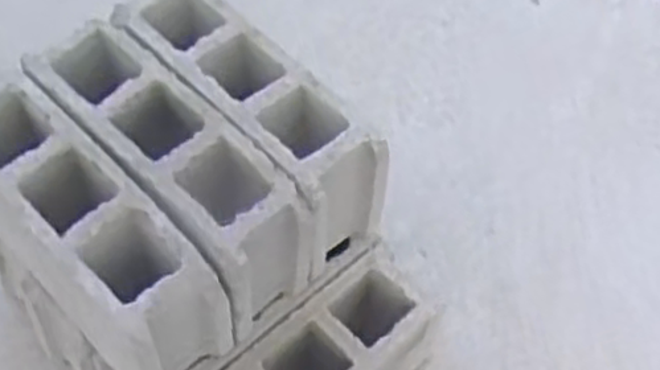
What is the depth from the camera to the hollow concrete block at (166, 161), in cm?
106.7
